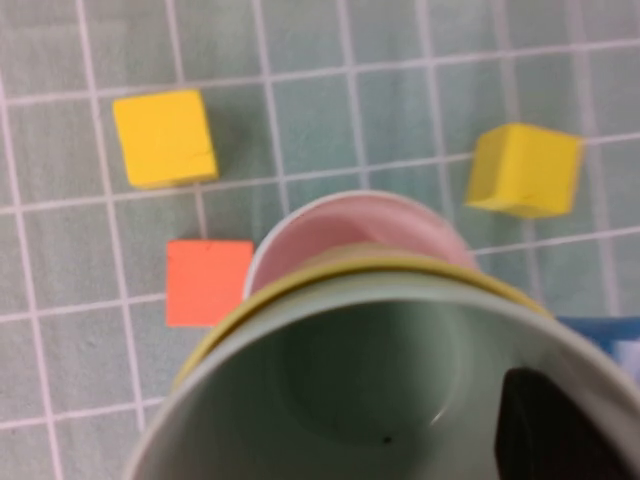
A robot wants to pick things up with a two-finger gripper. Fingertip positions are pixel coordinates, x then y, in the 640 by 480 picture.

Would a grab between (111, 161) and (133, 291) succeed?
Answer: No

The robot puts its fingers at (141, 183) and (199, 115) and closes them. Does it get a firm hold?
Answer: No

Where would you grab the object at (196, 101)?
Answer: [[104, 159], [235, 138]]

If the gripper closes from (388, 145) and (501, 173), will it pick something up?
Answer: No

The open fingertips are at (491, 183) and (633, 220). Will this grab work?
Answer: No

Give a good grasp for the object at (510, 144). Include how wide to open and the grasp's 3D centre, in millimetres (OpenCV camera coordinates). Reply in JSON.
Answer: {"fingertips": [[508, 252], [511, 101]], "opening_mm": 76, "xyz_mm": [98, -36, 302]}

